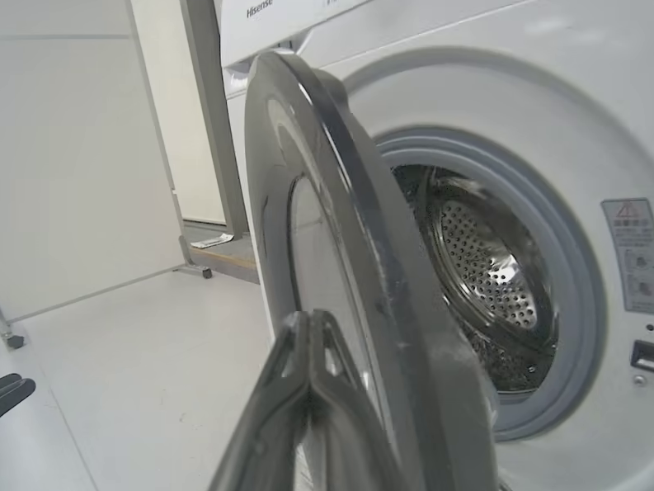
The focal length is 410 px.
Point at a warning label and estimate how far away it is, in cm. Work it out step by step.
Position in the image: (630, 220)
Edge pixels: (625, 200), (651, 313)
Apparent span = √((651 - 625)² + (313 - 200)²) = 116 px
Real span ≈ 8.5 cm
Distance from the camera = focal length × real span / apparent span = 410 × 8.5 / 116 = 30.0 cm
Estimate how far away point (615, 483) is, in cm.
35.5
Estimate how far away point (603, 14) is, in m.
0.24
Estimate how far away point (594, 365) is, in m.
0.34
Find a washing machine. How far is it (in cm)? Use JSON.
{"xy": [538, 139], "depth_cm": 31.6}
